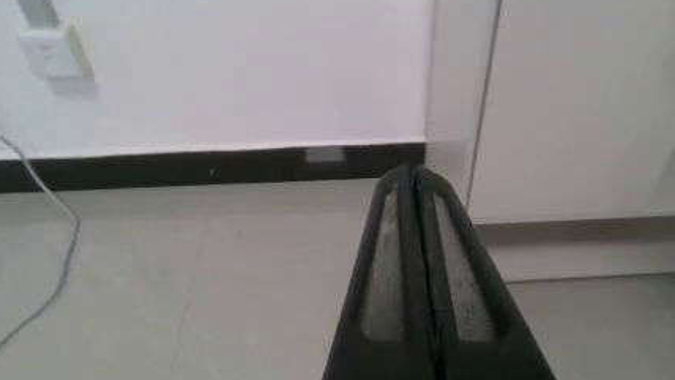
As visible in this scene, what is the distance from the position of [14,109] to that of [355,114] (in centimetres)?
57.1

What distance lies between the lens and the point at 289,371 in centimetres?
71.2

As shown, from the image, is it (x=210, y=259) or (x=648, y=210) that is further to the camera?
(x=210, y=259)

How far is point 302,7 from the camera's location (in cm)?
80.0

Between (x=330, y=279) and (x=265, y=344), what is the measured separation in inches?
5.73

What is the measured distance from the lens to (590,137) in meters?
0.616

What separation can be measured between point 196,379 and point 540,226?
583 mm

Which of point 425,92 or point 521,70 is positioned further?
point 425,92

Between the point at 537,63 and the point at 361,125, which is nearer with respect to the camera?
the point at 537,63

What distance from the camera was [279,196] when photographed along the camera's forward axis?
3.172ft

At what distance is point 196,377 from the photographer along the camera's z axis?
714mm

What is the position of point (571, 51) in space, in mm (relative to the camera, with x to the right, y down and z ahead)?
(250, -148, 540)

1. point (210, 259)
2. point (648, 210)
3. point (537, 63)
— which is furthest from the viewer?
point (210, 259)

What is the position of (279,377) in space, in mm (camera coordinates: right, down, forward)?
(-79, 258, 707)

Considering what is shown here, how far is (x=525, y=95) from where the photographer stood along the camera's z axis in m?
0.571

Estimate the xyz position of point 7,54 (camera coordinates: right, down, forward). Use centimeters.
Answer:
(-51.3, -21.1, 83.8)

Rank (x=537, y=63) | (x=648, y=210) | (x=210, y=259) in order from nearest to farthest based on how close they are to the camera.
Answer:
(x=537, y=63), (x=648, y=210), (x=210, y=259)

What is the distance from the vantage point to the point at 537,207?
2.253 feet

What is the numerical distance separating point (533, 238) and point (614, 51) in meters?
0.375

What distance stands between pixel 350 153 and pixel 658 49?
53.8cm

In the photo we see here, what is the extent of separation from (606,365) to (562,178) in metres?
0.280

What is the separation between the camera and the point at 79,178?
3.200 ft

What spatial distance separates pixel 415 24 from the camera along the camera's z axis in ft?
2.677
